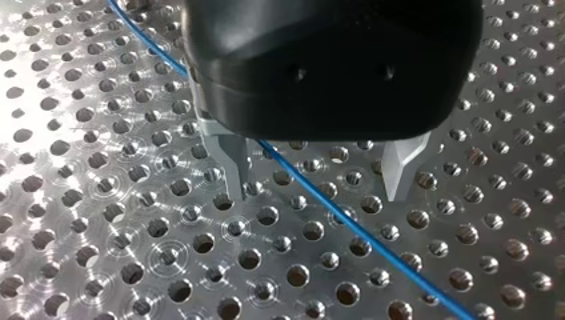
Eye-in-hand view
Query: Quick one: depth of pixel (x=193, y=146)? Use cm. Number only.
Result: 18.8
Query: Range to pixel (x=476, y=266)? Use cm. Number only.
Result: 16.2
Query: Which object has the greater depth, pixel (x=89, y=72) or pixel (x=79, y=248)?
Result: pixel (x=89, y=72)
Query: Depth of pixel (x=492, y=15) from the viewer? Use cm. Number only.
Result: 23.9
